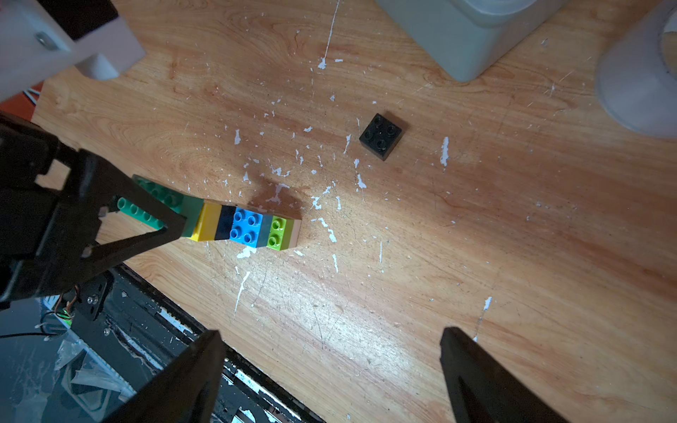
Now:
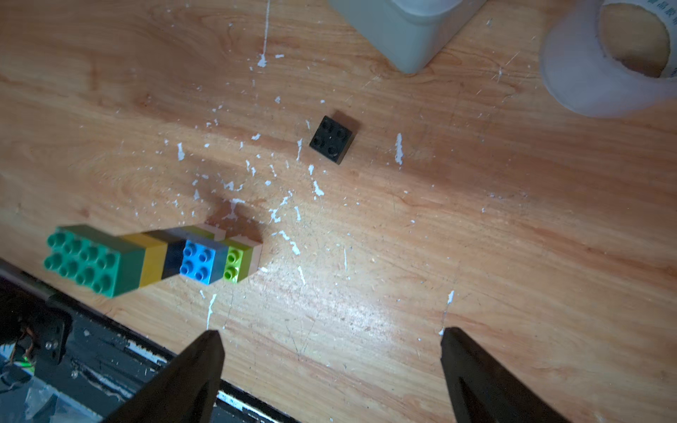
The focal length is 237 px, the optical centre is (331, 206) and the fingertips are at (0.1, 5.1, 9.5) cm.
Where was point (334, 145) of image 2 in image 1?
[384, 139]
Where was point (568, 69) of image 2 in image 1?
[627, 86]
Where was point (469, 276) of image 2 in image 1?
[509, 284]
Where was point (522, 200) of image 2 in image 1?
[570, 212]
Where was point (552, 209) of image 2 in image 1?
[604, 224]
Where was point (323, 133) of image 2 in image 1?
[374, 128]
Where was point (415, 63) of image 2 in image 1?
[470, 72]
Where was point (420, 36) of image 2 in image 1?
[483, 40]
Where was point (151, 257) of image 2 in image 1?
[208, 211]
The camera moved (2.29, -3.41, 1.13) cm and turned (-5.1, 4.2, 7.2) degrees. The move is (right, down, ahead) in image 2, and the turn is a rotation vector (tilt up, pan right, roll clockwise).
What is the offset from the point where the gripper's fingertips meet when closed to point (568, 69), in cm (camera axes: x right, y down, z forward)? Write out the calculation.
Match in image 1: (627, 86)
Lens distortion: small
Without the rotation = (627, 86) rotated by (5.1, -4.2, -7.2) degrees = (583, 35)
Disparity in y = 35 - 69 = -34 px
Pixels from centre = 35 - 206 = -171 px
Depth = (focal length · move down - pixels from centre · move ahead) / disparity = (237 · (-3.41) - (-171) · 1.13) / (-34) = (-808.17 - (-193.23)) / (-34) = -614.94 / (-34) = 18.1 cm
Right of the camera ≈ 18.2 cm
Down from the camera ≈ -9.7 cm
Offset = (right, down, depth) - fingertips = (18.2, -9.7, 18.1) - (0.1, 5.1, 9.5) = (18.1, -14.8, 8.6) cm
Between the fingers? no
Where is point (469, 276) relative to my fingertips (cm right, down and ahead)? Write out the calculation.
Match in image 1: (509, 284)
Lens distortion: small
Without the rotation = (509, 284) rotated by (5.1, -4.2, -7.2) degrees = (486, 238)
Disparity in y = 238 - 276 = -38 px
Pixels from centre = 238 - 206 = 32 px
Depth = (focal length · move down - pixels from centre · move ahead) / disparity = (237 · (-3.41) - 32 · 1.13) / (-38) = (-808.17 - 36.16) / (-38) = -844.33 / (-38) = 22.2 cm
Right of the camera ≈ 13.0 cm
Down from the camera ≈ 6.2 cm
Offset = (right, down, depth) - fingertips = (13.0, 6.2, 22.2) - (0.1, 5.1, 9.5) = (12.9, 1.1, 12.7) cm
Between the fingers? no
